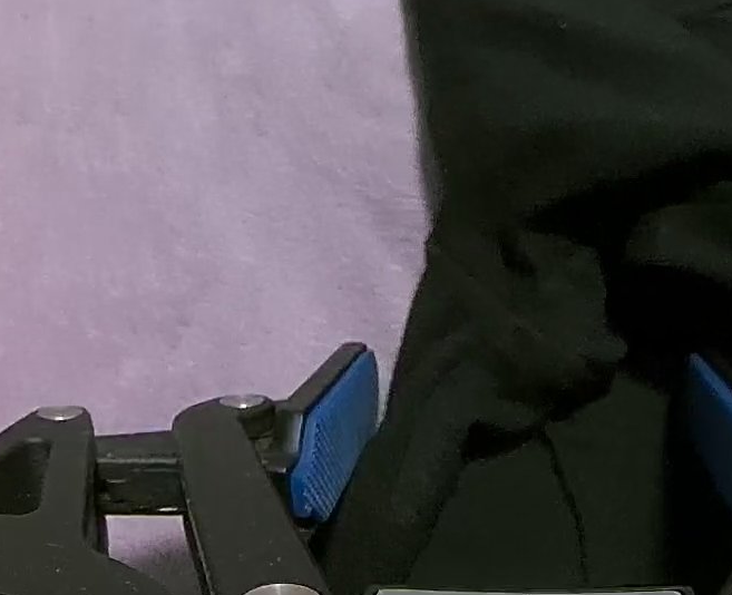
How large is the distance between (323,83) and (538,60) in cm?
6.6

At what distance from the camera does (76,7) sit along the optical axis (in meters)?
0.255

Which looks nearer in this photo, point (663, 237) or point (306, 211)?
point (663, 237)

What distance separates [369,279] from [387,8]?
0.342ft

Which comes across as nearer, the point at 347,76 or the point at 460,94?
the point at 460,94

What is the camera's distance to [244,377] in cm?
17.1

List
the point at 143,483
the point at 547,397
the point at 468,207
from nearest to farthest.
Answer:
1. the point at 143,483
2. the point at 547,397
3. the point at 468,207

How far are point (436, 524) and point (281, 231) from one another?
0.082 meters

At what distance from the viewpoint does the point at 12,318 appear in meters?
0.182

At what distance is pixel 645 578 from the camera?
0.429ft

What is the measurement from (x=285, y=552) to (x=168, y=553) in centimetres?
7.3

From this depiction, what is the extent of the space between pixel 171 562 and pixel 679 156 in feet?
0.394

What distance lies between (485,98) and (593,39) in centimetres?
3.0

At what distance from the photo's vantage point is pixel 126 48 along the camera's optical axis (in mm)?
240

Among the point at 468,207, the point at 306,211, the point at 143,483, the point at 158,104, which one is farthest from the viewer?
the point at 158,104

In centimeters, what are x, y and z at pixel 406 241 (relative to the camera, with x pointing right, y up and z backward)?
(0.9, 1.3, -18.8)

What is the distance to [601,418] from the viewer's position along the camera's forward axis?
149 millimetres

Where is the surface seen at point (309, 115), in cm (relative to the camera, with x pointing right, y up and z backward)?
(-1.6, 4.8, -21.8)

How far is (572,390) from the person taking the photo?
14.9 centimetres

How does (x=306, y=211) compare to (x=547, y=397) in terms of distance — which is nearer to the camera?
(x=547, y=397)

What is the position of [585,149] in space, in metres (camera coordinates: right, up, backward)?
(0.043, 0.029, -0.160)

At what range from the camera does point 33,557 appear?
73mm

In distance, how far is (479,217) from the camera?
0.551ft
